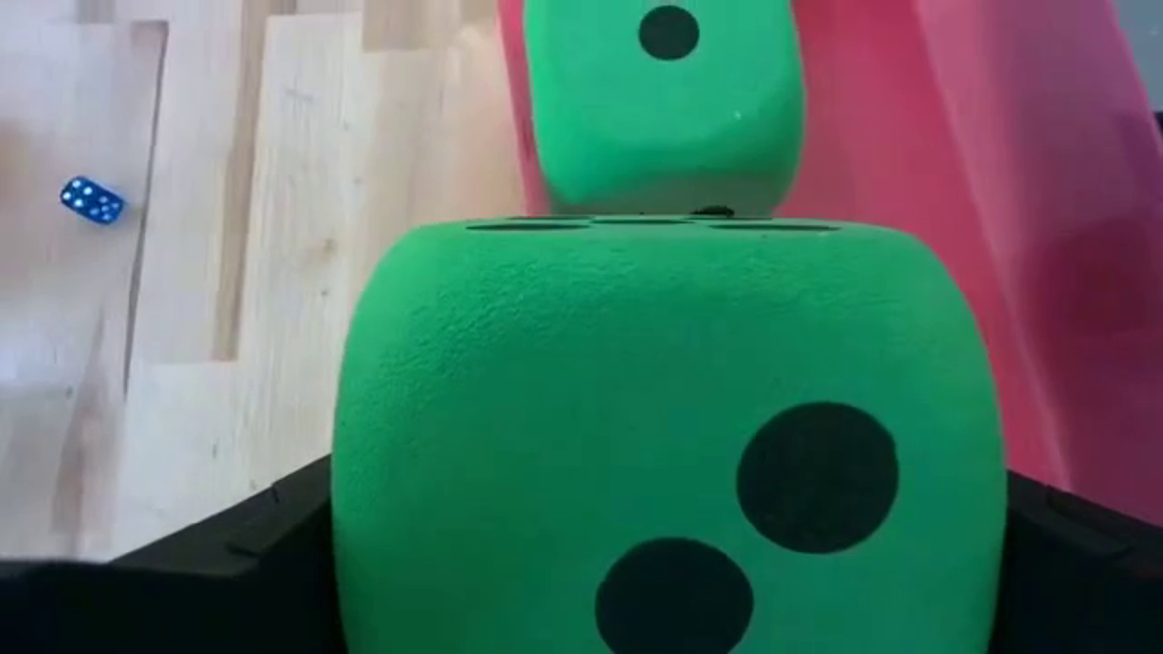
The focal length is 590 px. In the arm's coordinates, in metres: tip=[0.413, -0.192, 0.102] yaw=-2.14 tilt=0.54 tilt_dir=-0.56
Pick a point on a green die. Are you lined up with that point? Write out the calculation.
Green die: at (664, 445)
Spot straight below the gripper: (640, 435)
Error right in the image ~ -0.001 m
Error up in the image ~ -0.002 m
Image right, in the arm's axes = (cos(yaw), sin(yaw)) = (cos(-2.14), sin(-2.14)) = (-0.539, -0.842)
Image up, in the arm's axes = (-sin(yaw), cos(yaw)) = (0.842, -0.539)
Move = error right * image right + error up * image up = -0.001 * (-0.539, -0.842) + (-0.002) * (0.842, -0.539) = (-0.001, 0.002) m
Goal = tip + move = (0.413, -0.192) + (-0.001, 0.002) = (0.412, -0.190) m
Length of the move = sqrt((-0.001)**2 + 0.002**2) = 0.002 m
Lined up (within 0.02 m)? 0.002 < 0.02, so yes
